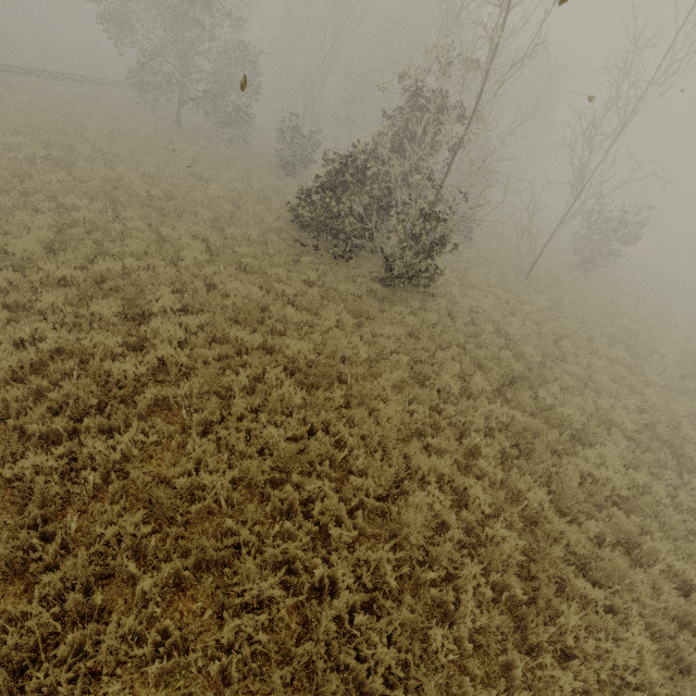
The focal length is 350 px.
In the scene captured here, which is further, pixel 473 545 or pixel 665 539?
pixel 665 539

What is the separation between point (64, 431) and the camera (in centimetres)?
502

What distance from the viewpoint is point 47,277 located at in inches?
291

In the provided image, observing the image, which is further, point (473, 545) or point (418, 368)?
point (418, 368)

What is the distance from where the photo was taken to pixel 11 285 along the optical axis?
701 centimetres

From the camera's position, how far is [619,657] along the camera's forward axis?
14.0ft

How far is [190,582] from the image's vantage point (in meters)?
4.08

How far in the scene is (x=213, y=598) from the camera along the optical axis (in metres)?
4.06

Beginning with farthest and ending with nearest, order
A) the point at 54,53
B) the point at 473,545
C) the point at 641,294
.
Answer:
the point at 54,53, the point at 641,294, the point at 473,545

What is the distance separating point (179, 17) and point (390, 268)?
18.7 metres

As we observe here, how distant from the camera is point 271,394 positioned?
664cm

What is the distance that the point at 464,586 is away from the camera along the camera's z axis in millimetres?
4699

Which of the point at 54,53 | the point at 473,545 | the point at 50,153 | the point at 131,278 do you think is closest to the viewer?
the point at 473,545

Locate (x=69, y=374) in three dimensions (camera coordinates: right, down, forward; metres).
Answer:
(-4.66, 0.45, 5.82)

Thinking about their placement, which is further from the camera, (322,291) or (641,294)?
(641,294)

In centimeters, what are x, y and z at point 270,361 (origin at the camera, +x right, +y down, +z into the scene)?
(-163, 29, 730)

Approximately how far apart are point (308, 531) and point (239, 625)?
1.35 meters

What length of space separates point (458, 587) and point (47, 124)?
22.6 metres

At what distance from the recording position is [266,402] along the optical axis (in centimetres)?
647

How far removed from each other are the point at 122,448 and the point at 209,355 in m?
2.44

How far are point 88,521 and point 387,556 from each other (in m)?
3.78

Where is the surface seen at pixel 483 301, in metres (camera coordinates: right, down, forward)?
(5.04, -1.72, 12.96)
